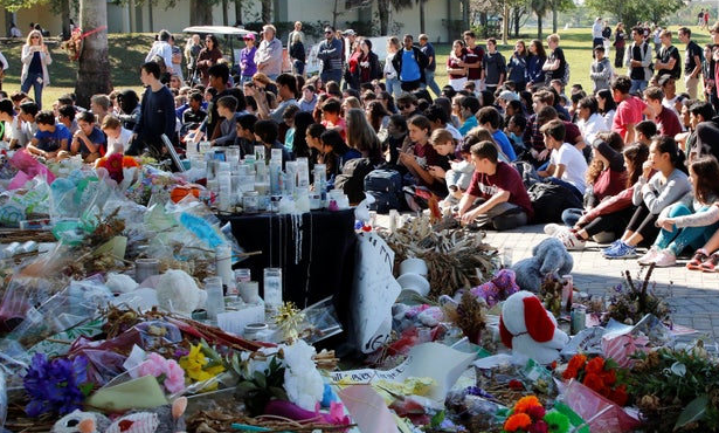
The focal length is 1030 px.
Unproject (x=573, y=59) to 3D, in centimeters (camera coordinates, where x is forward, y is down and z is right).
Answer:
(3717, -566, 770)

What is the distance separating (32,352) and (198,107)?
9.98 metres

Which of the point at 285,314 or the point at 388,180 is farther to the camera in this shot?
the point at 388,180

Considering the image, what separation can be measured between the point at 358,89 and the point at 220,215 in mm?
12349

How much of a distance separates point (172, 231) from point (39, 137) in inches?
255

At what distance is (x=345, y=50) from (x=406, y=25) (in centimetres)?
2910

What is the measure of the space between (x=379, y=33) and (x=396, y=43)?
1211 inches

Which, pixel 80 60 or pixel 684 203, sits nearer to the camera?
pixel 684 203

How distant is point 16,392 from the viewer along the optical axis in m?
3.56

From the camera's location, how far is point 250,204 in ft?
21.3

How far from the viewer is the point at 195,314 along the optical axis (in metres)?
4.69

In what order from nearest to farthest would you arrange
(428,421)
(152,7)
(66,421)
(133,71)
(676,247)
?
(66,421) → (428,421) → (676,247) → (133,71) → (152,7)

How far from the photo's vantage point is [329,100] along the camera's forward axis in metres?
12.3

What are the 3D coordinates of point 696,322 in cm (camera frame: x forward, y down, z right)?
(698, 72, 228)

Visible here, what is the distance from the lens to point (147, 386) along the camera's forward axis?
3471 millimetres

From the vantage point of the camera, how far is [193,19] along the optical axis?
37933 mm

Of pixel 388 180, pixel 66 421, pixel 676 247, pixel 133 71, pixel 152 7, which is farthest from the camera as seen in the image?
pixel 152 7

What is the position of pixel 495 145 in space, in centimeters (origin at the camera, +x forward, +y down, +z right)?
(978, -67, 128)

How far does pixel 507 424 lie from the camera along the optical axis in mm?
4330

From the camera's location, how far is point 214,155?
769 centimetres

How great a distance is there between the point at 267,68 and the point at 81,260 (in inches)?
540

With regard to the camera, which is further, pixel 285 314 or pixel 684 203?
pixel 684 203

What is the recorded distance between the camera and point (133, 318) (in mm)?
4162
